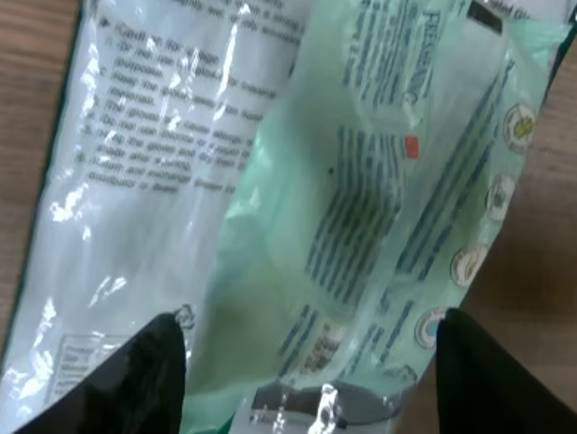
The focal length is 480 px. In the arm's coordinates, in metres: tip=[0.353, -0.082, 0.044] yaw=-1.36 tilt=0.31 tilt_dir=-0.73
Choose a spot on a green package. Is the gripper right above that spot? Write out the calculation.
Green package: pixel (364, 217)
Going straight down, the gripper lands at: (290, 298)
Offset right in the picture ≈ 0.018 m
Offset up in the picture ≈ 0.020 m
Picture right, in the arm's axes = (cos(yaw), sin(yaw)) = (cos(-1.36), sin(-1.36)) = (0.209, -0.978)
Picture up, in the arm's axes = (-sin(yaw), cos(yaw)) = (0.978, 0.209)
Move = offset right × picture right + offset up × picture up = 0.018 × (0.209, -0.978) + 0.020 × (0.978, 0.209) = (0.023, -0.013) m
New position = tip + move = (0.353, -0.082) + (0.023, -0.013) = (0.376, -0.095) m
Distance to move = √(0.023² + (-0.013)²) = 0.026 m
Lined up (within 0.02 m)? 0.026 ≥ 0.02, so no
